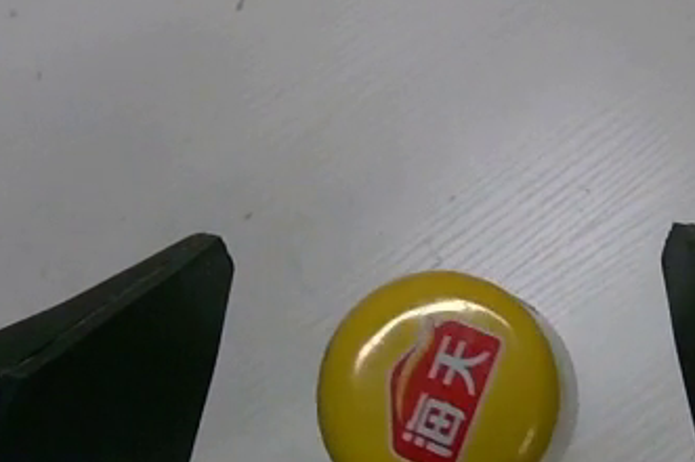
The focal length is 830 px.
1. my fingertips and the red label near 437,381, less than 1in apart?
No
